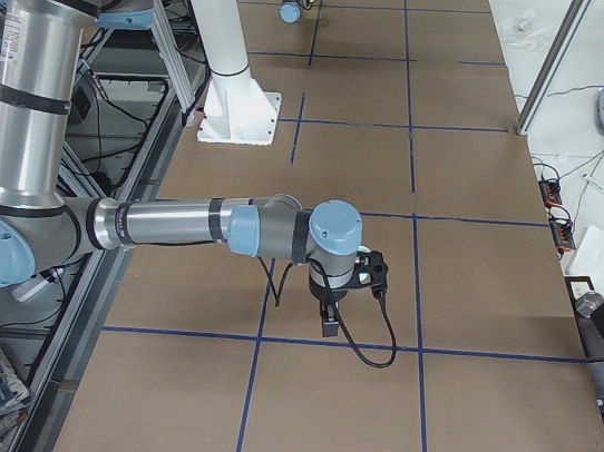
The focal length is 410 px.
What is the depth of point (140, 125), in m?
2.49
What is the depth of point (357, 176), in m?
1.33
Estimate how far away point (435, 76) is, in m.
1.64
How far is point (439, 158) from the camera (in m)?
1.38
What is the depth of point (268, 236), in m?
0.59
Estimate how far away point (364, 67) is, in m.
1.68
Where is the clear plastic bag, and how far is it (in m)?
(525, 32), 1.952 m
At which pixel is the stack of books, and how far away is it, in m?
(5, 395), 1.525 m
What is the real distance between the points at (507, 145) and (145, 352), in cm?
127.1
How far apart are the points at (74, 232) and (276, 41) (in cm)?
137.0
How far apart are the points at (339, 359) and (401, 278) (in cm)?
27.5
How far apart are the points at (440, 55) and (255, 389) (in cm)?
147.3
